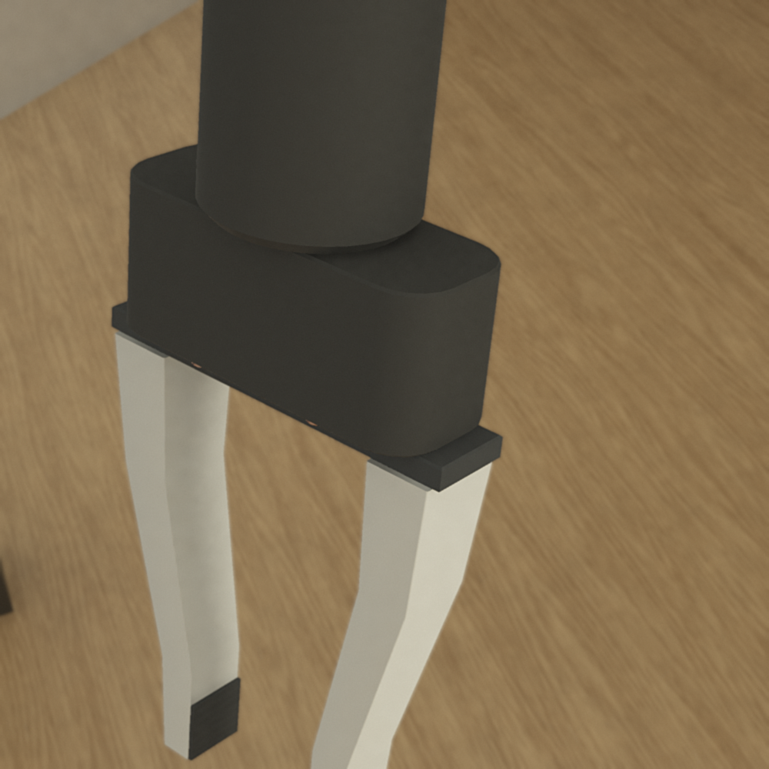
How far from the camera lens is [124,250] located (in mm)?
2716

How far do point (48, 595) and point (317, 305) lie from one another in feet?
5.79

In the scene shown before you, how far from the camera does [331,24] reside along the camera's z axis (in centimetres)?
34.1

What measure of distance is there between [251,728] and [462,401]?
1.53 metres

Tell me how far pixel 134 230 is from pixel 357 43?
0.08m

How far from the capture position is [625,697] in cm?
182.4

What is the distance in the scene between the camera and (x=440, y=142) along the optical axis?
2867 mm

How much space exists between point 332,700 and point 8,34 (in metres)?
2.86

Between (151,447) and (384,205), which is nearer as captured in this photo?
(384,205)

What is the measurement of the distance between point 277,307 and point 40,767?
156.5cm

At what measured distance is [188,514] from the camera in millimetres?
439

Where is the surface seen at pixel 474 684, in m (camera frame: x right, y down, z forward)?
(0.092, 0.306, 1.868)

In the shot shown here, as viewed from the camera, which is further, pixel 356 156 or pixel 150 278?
pixel 150 278

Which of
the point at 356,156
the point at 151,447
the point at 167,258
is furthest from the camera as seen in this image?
the point at 151,447

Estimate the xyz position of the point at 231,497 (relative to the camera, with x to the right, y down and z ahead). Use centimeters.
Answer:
(-18.2, 13.5, 218.2)

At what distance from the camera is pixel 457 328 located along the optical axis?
364 mm

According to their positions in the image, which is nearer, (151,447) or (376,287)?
(376,287)

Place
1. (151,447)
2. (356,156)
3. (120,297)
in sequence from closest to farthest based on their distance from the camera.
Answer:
(356,156) → (151,447) → (120,297)

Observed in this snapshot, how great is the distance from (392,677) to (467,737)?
4.694 ft

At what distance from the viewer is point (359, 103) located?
350 mm

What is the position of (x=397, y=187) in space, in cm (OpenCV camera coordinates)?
(0.3, -3.9, 36.4)

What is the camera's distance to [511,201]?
2682 mm

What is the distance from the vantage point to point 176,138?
300.3 cm
